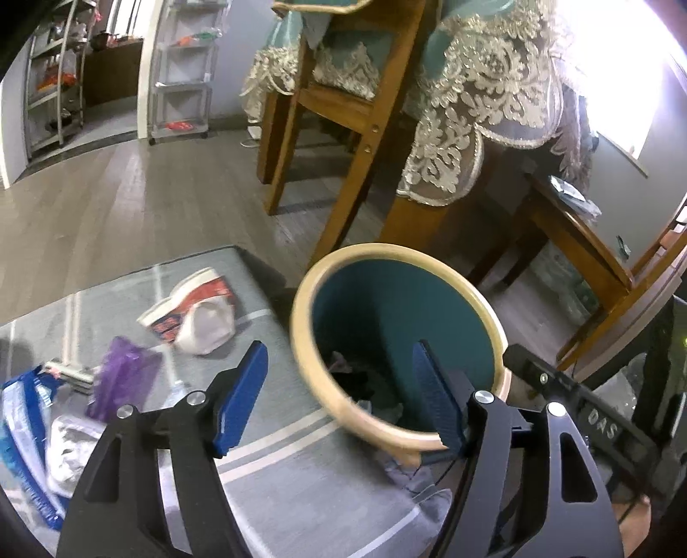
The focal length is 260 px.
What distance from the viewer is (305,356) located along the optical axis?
0.210 meters

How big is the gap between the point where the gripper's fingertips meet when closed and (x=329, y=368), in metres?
0.340

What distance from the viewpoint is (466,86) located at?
0.779 ft

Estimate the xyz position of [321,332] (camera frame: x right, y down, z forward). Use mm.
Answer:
(-27, 73, 372)

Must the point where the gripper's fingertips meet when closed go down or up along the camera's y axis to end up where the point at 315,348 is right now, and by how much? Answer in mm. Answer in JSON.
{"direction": "down", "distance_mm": 21}

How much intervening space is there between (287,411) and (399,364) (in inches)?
12.00

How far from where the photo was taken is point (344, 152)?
1.389 metres

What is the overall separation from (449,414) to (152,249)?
0.732 m

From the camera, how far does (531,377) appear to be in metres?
0.125

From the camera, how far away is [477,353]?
309mm

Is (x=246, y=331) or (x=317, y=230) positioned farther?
(x=317, y=230)

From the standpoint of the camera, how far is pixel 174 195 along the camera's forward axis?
2.430 feet

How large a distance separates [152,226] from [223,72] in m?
1.058

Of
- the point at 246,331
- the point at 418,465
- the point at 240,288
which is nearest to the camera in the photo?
the point at 418,465

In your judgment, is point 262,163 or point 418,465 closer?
point 418,465

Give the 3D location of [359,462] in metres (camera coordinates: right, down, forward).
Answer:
(0.016, 0.151, 0.183)

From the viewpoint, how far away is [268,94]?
700mm

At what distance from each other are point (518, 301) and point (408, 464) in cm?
92.0

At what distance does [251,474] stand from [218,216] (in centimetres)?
72.5

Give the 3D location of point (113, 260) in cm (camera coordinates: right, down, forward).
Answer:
(-59.2, -5.5, 50.0)

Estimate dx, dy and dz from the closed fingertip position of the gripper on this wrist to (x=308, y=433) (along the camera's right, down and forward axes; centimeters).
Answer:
(-2.7, 9.1, 6.1)

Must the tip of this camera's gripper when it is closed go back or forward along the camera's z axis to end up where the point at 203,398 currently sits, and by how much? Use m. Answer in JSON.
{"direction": "back", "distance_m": 0.060}

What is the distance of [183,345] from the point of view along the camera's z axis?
18.9 cm

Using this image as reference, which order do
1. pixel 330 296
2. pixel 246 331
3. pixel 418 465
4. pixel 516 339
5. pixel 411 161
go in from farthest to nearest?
pixel 516 339 > pixel 411 161 > pixel 330 296 > pixel 246 331 > pixel 418 465

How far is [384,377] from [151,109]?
5.425ft

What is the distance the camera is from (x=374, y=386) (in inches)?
18.56

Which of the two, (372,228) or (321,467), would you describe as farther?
(372,228)
